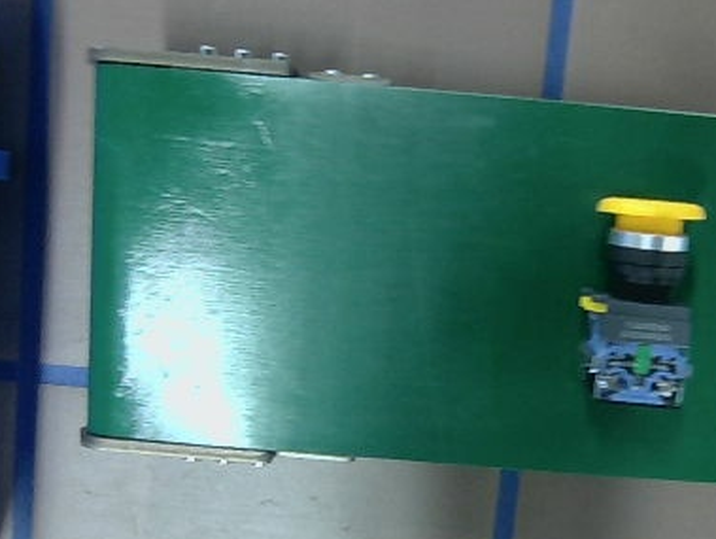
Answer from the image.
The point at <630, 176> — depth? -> 34.6 cm.
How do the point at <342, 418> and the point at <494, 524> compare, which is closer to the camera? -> The point at <342, 418>.
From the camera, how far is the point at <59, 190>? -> 43.0 cm.
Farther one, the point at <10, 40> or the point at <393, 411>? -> The point at <10, 40>.
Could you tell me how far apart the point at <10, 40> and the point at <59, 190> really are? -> 7.1 cm.
